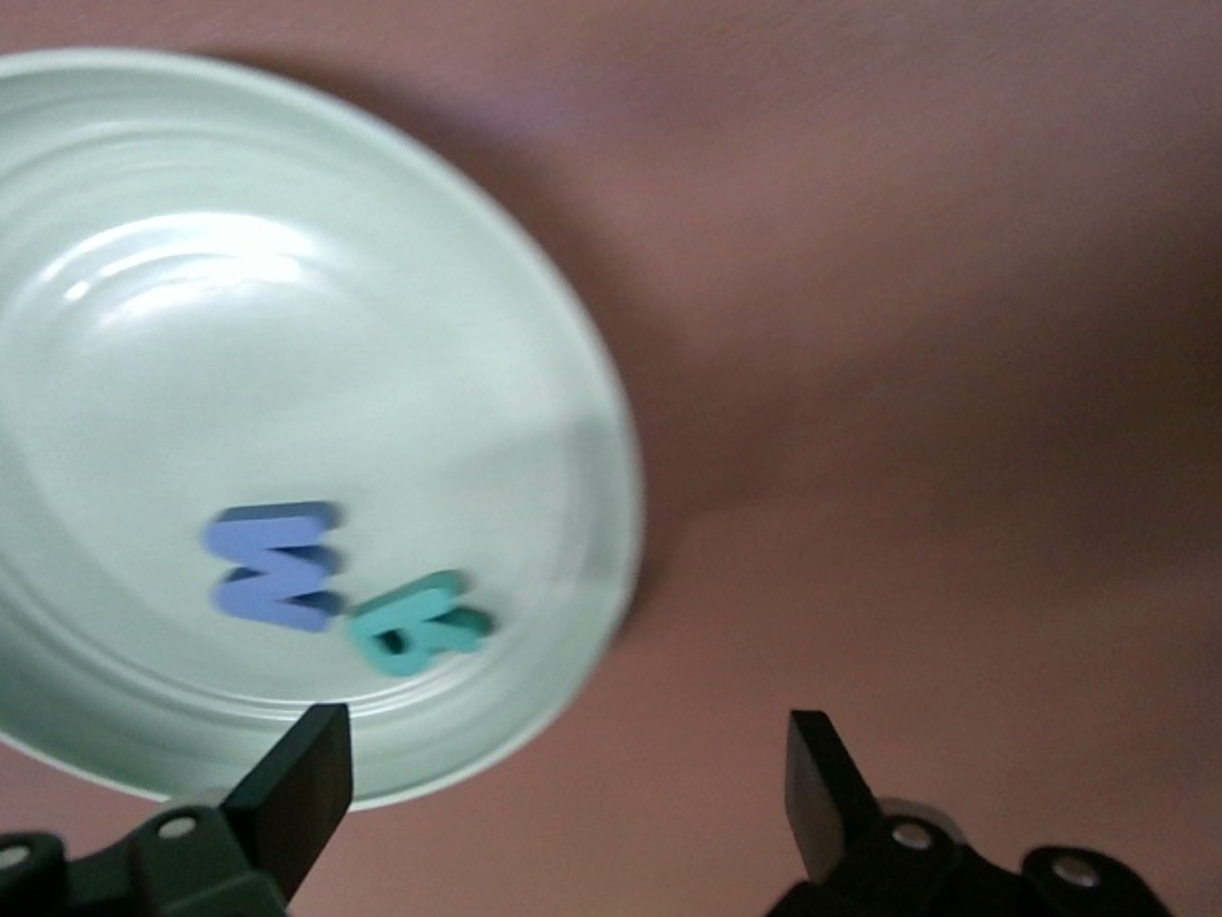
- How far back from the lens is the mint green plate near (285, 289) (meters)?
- approx. 0.175 m
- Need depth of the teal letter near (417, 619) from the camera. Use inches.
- approx. 8.2 in
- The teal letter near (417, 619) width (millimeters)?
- approx. 32 mm
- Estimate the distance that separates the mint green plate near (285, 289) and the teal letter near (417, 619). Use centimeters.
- approx. 9.4 cm
